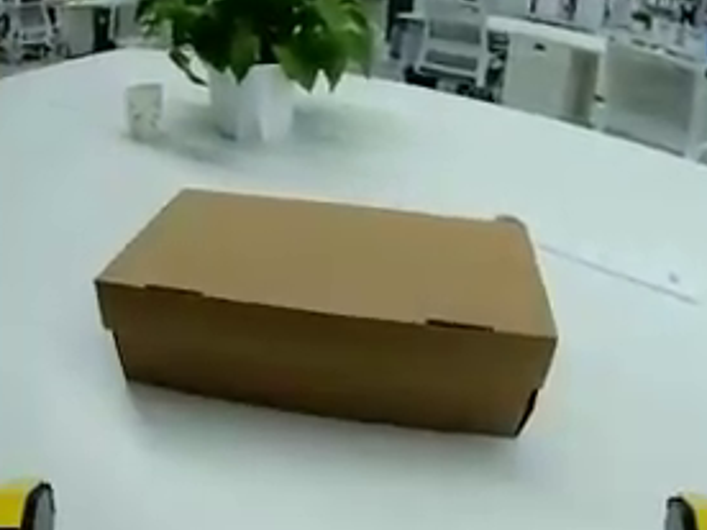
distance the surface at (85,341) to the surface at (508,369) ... 332 mm
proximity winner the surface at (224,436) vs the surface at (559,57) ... the surface at (224,436)
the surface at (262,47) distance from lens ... 761 mm
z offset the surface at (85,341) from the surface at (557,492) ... 102 mm
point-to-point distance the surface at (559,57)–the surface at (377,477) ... 3126 mm
